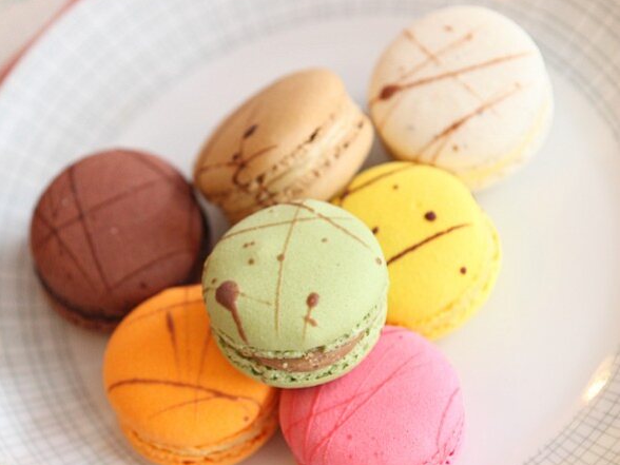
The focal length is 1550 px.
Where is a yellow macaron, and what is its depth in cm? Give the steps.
Location: (426, 243)
Edges: (387, 161), (466, 320)
Size in pixels = √((466 − 387)² + (320 − 161)²) = 178 px
Real size ≈ 4.3 cm
Distance from the camera = focal length × real size / size in pixels = 1550 × 4.3 / 178 = 37.4 cm
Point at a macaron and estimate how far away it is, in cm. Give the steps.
Location: (463, 94)
Edges: (375, 65), (549, 121)
Size in pixels = √((549 − 375)² + (121 − 65)²) = 183 px
Real size ≈ 4.6 cm
Distance from the camera = focal length × real size / size in pixels = 1550 × 4.6 / 183 = 39.0 cm
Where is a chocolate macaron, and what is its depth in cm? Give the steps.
Location: (115, 235)
Edges: (45, 293), (182, 177)
Size in pixels = √((182 − 45)² + (293 − 177)²) = 180 px
Real size ≈ 4.6 cm
Distance from the camera = focal length × real size / size in pixels = 1550 × 4.6 / 180 = 39.6 cm
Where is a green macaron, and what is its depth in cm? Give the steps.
Location: (296, 294)
Edges: (234, 364), (359, 219)
Size in pixels = √((359 − 234)² + (364 − 219)²) = 191 px
Real size ≈ 4.4 cm
Distance from the camera = focal length × real size / size in pixels = 1550 × 4.4 / 191 = 35.7 cm
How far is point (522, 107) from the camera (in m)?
0.390
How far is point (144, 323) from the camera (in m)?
0.380
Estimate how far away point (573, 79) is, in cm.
41.4
